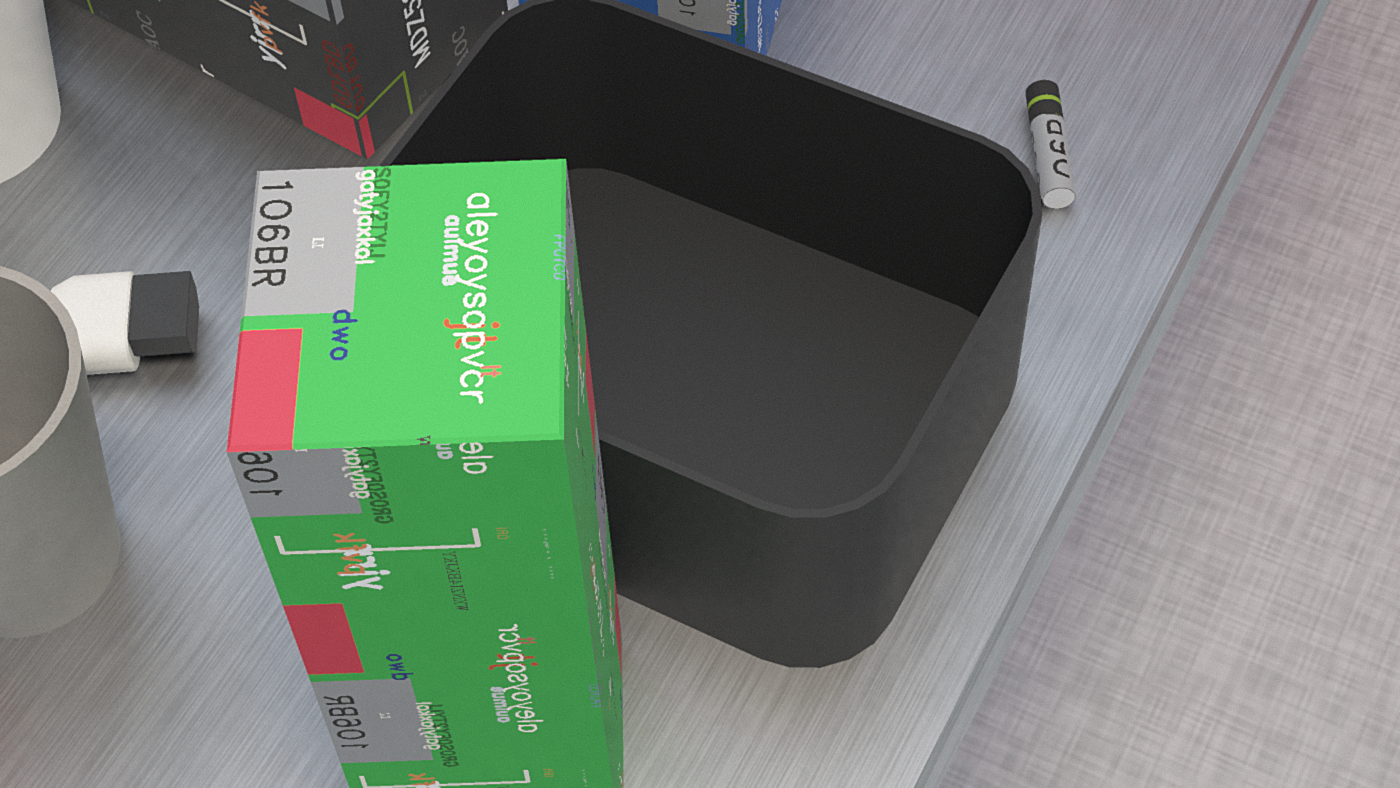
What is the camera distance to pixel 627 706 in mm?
597

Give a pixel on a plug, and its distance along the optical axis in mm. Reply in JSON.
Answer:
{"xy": [131, 316], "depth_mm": 656}

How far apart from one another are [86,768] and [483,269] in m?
0.236

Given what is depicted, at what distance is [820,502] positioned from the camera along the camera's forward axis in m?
0.628

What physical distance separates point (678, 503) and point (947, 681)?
0.095 meters

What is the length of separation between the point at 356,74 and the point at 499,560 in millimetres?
278

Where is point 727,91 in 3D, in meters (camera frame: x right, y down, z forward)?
(0.008, -0.086, 0.641)

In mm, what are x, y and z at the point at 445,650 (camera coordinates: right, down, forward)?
(-53, 53, 470)

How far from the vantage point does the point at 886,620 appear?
0.604 m

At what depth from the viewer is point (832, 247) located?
2.209 ft

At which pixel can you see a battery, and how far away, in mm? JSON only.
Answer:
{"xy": [1050, 144], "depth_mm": 690}

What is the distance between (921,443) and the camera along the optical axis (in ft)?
1.814

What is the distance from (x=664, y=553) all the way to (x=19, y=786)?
17.9 cm

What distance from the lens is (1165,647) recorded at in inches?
62.18

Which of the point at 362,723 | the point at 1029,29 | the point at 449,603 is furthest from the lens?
the point at 1029,29

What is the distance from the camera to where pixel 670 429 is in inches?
25.32

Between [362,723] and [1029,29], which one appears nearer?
[362,723]

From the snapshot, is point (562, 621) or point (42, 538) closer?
point (562, 621)

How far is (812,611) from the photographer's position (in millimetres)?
577
